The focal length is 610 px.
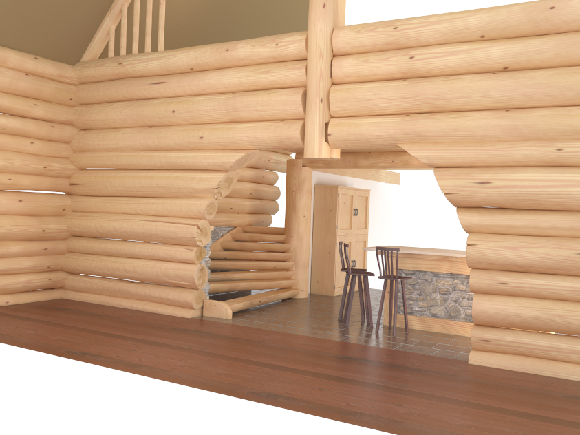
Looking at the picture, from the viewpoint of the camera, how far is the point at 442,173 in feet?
26.1

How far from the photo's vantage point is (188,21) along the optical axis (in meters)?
12.7

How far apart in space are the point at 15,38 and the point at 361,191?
312 inches

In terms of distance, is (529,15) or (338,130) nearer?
(529,15)

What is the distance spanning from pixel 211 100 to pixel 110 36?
9.47ft

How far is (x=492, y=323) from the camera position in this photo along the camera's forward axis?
767 centimetres

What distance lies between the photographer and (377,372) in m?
7.03

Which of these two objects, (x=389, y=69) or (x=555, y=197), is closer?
(x=555, y=197)

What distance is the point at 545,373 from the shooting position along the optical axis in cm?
724

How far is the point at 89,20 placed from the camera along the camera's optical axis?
10976 millimetres

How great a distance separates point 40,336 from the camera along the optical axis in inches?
320

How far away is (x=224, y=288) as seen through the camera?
432 inches

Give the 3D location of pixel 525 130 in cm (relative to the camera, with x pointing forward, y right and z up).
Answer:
(747, 285, 105)

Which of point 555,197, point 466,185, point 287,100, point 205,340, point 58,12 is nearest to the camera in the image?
point 555,197

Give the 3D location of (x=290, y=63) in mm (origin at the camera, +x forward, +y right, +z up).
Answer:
(9221, 9, 2319)

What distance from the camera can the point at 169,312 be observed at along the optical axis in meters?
10.1

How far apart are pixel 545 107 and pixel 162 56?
20.3ft

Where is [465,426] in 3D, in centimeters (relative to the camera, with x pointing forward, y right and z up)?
(535, 153, -182)

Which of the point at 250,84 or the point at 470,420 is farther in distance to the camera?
the point at 250,84

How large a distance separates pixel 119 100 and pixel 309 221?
457 cm

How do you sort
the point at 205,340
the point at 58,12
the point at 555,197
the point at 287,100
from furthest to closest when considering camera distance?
1. the point at 58,12
2. the point at 287,100
3. the point at 205,340
4. the point at 555,197

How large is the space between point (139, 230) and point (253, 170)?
386cm

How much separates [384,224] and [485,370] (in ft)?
33.6
